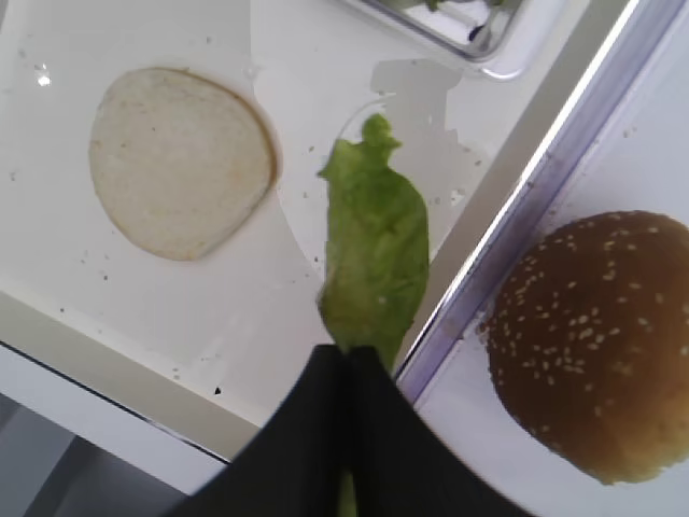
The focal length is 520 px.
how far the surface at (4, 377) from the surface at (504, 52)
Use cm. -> Roughly 32.9cm.
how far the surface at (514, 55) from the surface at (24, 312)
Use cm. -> Roughly 28.4cm.
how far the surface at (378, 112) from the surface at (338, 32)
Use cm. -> Roughly 3.8cm.
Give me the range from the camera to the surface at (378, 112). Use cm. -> 23.9cm.
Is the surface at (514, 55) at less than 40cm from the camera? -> Yes
